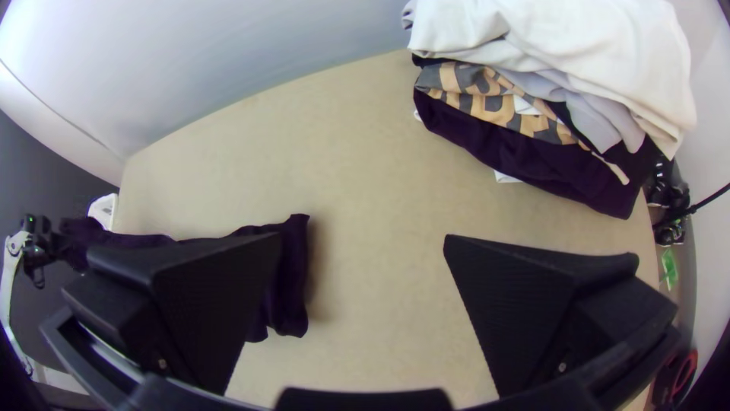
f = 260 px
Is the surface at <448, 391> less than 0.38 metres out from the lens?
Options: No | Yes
Yes
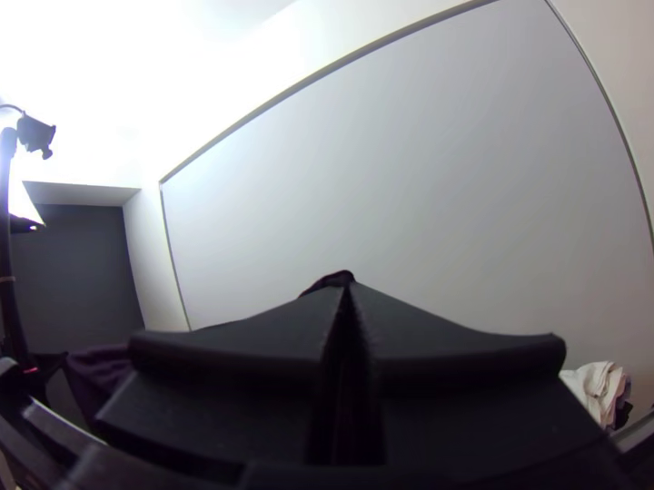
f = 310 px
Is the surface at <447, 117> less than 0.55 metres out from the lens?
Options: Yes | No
No
